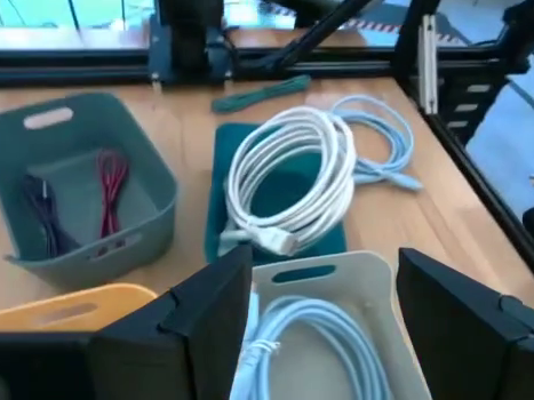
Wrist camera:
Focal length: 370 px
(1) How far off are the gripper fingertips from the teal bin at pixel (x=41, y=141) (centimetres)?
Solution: 42.8cm
